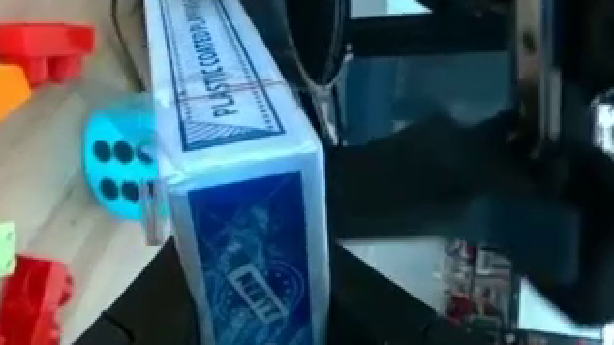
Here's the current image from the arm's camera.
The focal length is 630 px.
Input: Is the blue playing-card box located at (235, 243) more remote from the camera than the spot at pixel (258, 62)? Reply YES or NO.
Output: NO
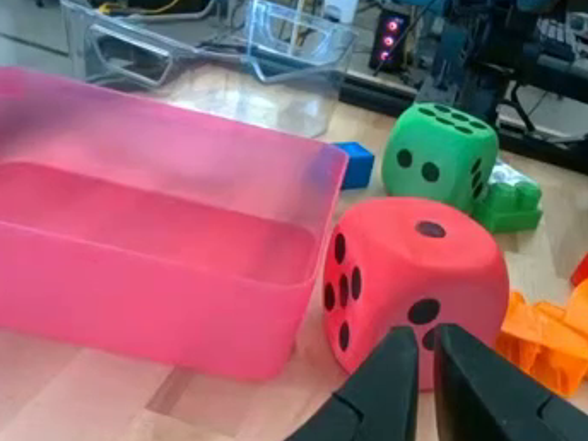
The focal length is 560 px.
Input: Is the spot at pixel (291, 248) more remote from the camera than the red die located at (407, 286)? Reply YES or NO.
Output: YES
